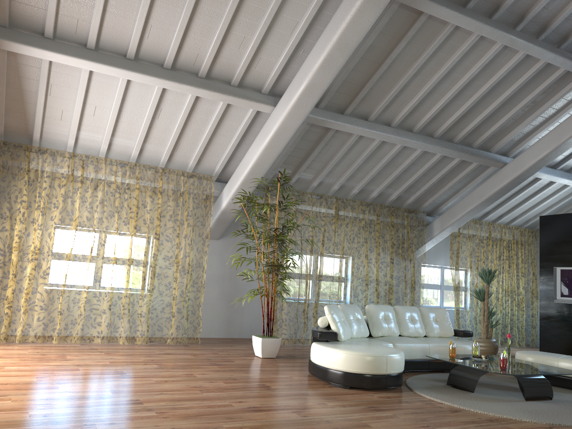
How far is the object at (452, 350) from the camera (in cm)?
551.1
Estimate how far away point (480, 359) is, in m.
5.447
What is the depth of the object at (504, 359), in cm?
490.6
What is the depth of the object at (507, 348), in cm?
537.3
